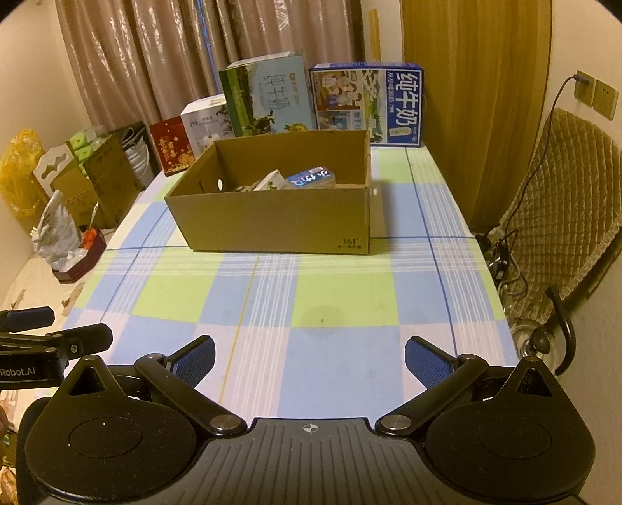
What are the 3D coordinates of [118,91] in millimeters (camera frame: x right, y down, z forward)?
(-1222, -1126, 1292)

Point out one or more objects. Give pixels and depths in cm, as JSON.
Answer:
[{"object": "open brown cardboard box", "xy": [272, 222], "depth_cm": 43.4}, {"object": "small white carton", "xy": [272, 181], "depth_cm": 53.6}, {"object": "checked tablecloth", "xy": [350, 295], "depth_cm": 41.5}, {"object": "blue-topped pack", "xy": [311, 178], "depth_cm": 51.9}]

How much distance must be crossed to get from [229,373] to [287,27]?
1502 mm

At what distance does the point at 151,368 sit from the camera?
0.076 meters

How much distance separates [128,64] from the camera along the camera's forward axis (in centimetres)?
111.7

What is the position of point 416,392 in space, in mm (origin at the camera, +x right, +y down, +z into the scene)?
(124, 145, 303)

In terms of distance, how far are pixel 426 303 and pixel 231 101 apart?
614 mm

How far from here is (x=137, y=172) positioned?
55.68 inches

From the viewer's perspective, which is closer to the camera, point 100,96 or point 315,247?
point 315,247

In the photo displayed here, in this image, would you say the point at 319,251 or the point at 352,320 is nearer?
the point at 352,320

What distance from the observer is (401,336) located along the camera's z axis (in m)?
0.358

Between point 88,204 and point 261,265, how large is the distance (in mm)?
1138

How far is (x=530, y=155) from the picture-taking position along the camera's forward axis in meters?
0.740

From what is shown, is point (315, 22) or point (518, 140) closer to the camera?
point (518, 140)

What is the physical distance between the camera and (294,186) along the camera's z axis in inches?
20.15

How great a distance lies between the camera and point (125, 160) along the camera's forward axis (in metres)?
1.273

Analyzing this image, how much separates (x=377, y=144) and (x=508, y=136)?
0.473 metres

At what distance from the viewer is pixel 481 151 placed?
0.764 m
